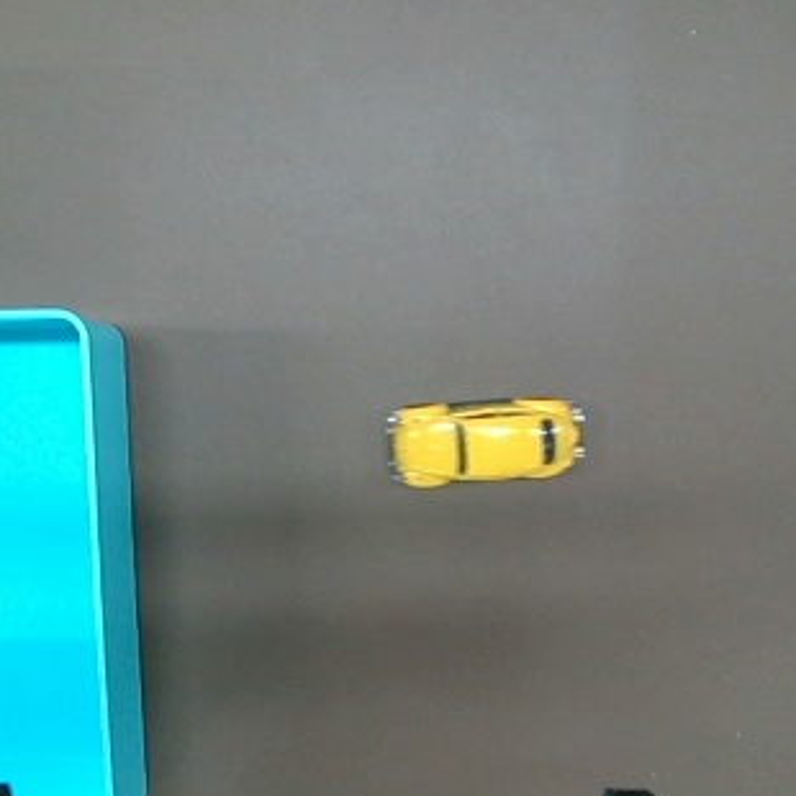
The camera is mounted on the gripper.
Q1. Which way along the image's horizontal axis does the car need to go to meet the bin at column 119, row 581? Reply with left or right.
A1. Left

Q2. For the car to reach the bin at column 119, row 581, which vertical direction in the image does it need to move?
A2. Down

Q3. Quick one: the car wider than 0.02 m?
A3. Yes

